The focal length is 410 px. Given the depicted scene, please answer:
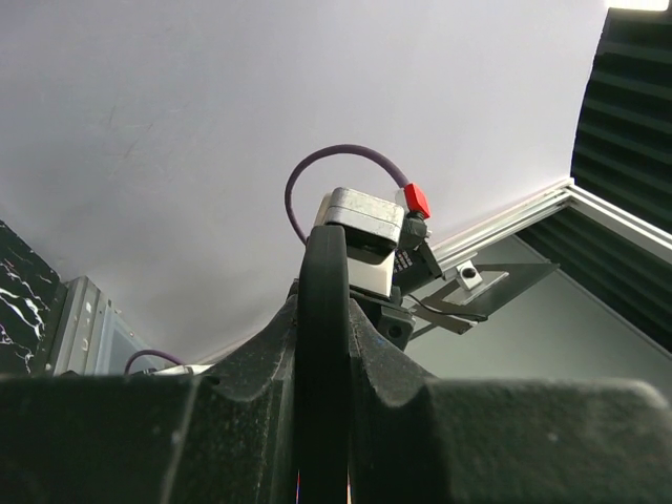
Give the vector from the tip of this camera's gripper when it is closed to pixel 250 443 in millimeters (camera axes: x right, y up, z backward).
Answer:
(-8, -6, 97)

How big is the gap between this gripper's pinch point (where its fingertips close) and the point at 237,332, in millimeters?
728

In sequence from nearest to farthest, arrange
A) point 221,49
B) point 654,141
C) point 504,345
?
point 221,49 → point 654,141 → point 504,345

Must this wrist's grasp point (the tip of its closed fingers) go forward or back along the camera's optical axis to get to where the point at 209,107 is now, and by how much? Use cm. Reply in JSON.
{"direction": "forward", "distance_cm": 40.4}

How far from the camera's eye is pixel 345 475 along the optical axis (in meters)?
0.093

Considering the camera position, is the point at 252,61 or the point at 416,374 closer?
the point at 416,374

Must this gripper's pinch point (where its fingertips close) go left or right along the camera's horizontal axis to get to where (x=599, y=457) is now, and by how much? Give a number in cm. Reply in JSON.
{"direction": "right", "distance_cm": 2.2}

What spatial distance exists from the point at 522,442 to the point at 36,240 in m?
0.695

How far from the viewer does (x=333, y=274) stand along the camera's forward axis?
116 millimetres

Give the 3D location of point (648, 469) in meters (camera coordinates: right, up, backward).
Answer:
(0.023, -0.016, -0.030)

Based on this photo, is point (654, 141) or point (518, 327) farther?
point (518, 327)

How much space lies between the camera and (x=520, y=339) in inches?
110.20

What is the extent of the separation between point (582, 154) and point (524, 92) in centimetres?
222.1

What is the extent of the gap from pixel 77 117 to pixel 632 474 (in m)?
0.619

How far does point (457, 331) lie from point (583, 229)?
8.580 ft

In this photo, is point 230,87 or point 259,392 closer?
point 259,392

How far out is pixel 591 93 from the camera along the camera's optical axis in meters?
2.247

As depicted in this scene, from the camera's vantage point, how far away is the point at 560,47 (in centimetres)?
67.0

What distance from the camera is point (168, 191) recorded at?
608mm

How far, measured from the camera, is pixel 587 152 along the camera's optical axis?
246.0 cm

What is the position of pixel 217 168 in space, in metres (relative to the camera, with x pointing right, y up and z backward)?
(-0.164, 0.129, -0.610)

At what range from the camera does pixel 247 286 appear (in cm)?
77.1

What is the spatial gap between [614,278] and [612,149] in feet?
2.984

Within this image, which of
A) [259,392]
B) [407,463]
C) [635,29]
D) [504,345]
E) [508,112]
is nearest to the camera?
[407,463]

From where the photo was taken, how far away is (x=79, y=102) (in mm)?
504

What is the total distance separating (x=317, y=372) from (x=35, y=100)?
567 mm

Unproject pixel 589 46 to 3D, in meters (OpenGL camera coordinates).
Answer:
(0.444, 0.354, -0.690)
